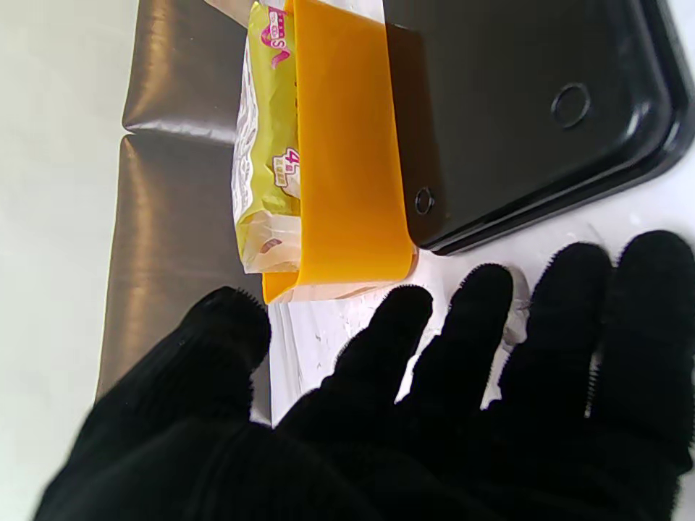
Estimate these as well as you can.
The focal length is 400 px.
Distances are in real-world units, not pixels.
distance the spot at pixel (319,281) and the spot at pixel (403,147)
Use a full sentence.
Going straight from the spot at pixel (319,281) to the spot at pixel (403,147) covers 8.4 cm.

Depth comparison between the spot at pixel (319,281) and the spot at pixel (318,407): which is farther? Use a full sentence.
Checking the spot at pixel (319,281) against the spot at pixel (318,407), the farther from the camera turns out to be the spot at pixel (319,281).

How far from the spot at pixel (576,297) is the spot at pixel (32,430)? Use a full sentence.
As the crow flies, the spot at pixel (32,430) to the spot at pixel (576,297) is 53.3 cm.

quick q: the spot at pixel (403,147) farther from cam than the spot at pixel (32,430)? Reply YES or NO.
NO

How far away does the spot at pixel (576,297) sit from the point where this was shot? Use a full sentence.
From the look of it, the spot at pixel (576,297) is 9.8 cm from the camera.

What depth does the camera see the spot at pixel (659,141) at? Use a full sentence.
The distance between the lens and the spot at pixel (659,141) is 9.4 cm.

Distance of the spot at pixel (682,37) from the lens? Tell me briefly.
The depth of the spot at pixel (682,37) is 9.8 cm.

